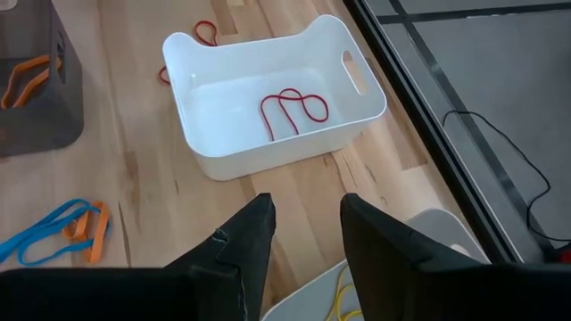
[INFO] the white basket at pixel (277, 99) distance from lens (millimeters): 359
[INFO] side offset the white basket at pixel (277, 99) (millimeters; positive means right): -21
